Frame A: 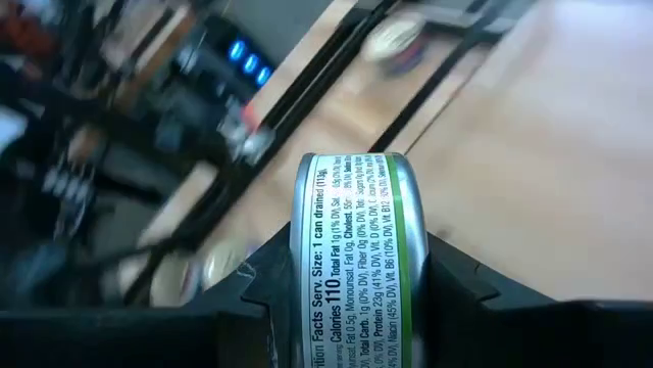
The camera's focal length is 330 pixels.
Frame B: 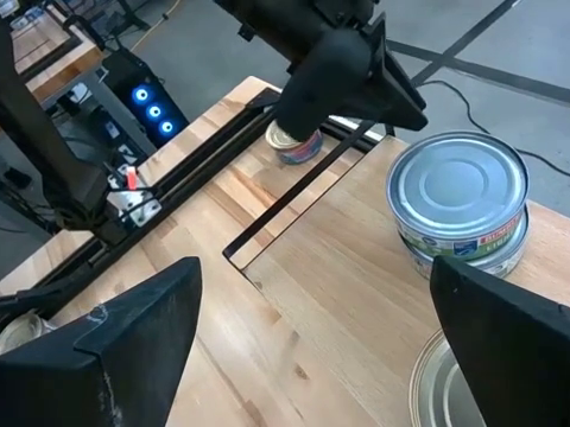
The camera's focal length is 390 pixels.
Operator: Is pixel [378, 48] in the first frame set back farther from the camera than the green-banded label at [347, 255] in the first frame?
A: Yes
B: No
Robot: A
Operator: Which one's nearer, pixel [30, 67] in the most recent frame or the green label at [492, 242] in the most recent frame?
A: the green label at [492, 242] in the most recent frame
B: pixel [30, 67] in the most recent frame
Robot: A
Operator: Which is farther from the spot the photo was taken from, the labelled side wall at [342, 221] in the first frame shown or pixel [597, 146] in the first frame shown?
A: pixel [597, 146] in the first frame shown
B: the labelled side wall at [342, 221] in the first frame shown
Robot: A
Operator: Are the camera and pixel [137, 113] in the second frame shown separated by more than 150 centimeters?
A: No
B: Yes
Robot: B
